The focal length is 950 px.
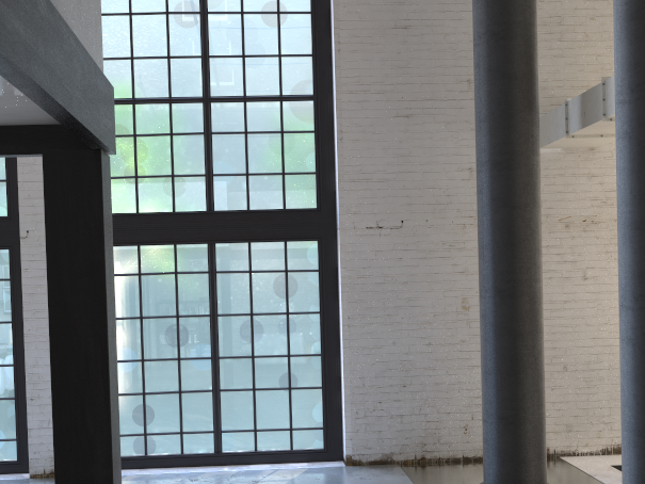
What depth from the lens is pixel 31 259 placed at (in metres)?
8.89

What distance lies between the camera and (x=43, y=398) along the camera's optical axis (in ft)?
29.0

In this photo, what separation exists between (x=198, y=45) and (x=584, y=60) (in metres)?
3.75

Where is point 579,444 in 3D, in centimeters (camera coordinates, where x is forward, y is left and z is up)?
(919, -251, -198)

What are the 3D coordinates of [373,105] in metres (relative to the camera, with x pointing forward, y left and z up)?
(9.18, -0.49, 1.30)

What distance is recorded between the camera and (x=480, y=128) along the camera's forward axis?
7.97 meters

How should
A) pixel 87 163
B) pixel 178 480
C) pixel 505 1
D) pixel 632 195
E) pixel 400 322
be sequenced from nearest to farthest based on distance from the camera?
1. pixel 87 163
2. pixel 632 195
3. pixel 505 1
4. pixel 178 480
5. pixel 400 322

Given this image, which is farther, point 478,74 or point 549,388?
point 549,388

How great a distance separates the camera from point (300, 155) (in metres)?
9.43

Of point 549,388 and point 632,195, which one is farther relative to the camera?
point 549,388

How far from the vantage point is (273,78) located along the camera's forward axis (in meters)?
9.44

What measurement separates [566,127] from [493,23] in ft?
3.92

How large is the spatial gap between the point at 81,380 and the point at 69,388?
39 mm

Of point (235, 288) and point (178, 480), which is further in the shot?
point (235, 288)

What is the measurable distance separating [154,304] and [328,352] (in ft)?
5.87

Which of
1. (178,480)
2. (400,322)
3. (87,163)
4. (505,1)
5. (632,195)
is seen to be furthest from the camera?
(400,322)

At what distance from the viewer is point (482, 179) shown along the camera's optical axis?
26.1ft

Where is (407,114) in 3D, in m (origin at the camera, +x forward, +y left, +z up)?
(9.20, -0.82, 1.22)

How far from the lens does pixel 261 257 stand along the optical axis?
936cm

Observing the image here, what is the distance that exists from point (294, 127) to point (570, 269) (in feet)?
9.96

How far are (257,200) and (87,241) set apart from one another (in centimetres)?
685

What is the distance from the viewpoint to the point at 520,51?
7.84 m

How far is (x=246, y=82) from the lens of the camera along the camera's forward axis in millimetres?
9420
